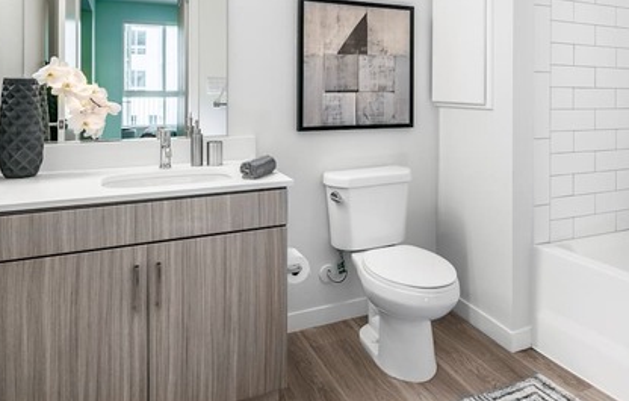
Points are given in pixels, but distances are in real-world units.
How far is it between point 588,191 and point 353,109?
1.27 metres

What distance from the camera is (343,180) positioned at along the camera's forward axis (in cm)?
254

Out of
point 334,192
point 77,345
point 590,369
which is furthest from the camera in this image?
point 334,192

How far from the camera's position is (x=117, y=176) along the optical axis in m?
2.14

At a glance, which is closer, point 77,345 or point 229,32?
point 77,345

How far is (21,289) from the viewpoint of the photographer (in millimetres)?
1673

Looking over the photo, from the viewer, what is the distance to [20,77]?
6.89 ft

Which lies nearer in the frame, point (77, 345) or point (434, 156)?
point (77, 345)

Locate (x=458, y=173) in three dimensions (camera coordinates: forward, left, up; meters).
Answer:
(2.81, -0.77, 0.15)

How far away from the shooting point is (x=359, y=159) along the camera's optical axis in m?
2.81

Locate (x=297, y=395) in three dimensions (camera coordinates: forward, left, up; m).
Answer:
(2.21, 0.07, -0.78)

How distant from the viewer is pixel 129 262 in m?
1.79

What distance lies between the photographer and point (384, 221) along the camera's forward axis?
2622 millimetres

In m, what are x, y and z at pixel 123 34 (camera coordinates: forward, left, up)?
(2.30, 0.80, 0.70)

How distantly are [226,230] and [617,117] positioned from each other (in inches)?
84.0

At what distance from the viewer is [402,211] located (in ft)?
8.73

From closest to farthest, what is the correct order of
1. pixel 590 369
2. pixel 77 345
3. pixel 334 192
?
pixel 77 345 → pixel 590 369 → pixel 334 192

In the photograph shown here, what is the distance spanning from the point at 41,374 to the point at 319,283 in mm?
1408

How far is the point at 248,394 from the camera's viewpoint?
2.01m

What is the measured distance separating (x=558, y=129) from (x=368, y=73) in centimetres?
98

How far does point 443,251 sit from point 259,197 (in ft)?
4.64

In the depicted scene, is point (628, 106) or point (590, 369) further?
point (628, 106)

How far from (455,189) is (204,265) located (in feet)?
4.95
